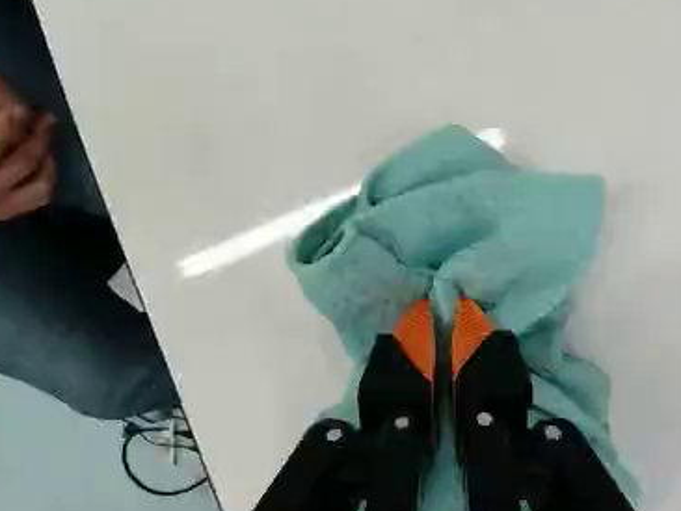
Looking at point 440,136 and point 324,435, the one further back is point 440,136.
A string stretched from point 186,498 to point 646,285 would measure 1395 millimeters.
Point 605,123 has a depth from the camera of 181 millimeters.
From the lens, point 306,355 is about 246 millimeters away.
